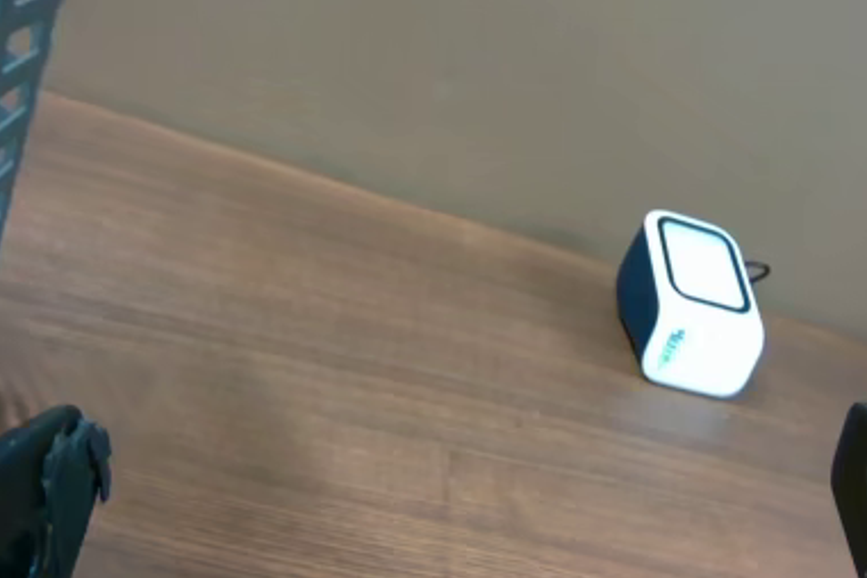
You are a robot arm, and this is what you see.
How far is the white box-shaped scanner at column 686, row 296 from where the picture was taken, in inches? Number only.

21.4

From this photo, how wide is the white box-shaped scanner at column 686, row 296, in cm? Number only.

10.0

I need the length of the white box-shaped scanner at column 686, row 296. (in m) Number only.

0.148

